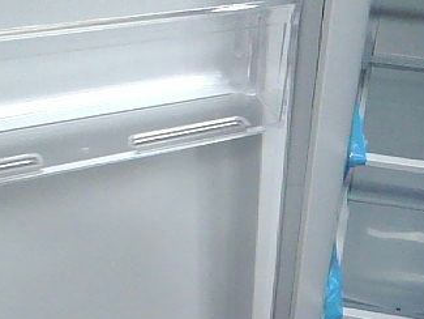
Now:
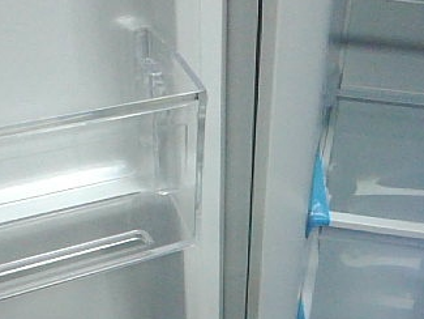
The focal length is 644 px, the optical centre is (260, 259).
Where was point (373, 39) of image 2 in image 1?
[404, 11]
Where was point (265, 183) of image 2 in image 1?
[322, 105]
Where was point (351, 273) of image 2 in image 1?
[377, 231]
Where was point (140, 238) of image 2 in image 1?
[240, 122]
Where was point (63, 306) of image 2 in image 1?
[163, 195]
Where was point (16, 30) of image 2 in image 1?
out of view
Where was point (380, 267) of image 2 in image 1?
[404, 225]
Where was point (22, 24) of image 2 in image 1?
out of view
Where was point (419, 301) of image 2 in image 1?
out of view
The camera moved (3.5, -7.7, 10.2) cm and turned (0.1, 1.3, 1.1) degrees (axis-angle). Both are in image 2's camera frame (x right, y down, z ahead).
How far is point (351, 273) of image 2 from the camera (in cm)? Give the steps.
Same point in image 1: (377, 231)
Lens distortion: small
With the camera's turn undone = (377, 231) rotated by (-0.1, -1.3, -1.1) degrees = (361, 230)
Parallax in y = 230 - 273 = -43 px
Pixels from centre = 230 - 259 = -29 px
Depth = (focal length × move down - pixels from centre × move ahead) / parallax = (644 × (-7.7) - (-29) × 10.2) / (-43) = (-4958.8 - (-295.8)) / (-43) = -4663 / (-43) = 108.4 cm
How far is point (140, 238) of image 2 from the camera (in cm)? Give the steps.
Same point in image 1: (240, 122)
Lens distortion: small
With the camera's turn undone = (240, 122) rotated by (-0.1, -1.3, -1.1) degrees = (223, 124)
Parallax in y = 124 - 238 = -114 px
Pixels from centre = 124 - 259 = -135 px
Depth = (focal length × move down - pixels from centre × move ahead) / parallax = (644 × (-7.7) - (-135) × 10.2) / (-114) = (-4958.8 - (-1377)) / (-114) = -3581.8 / (-114) = 31.4 cm
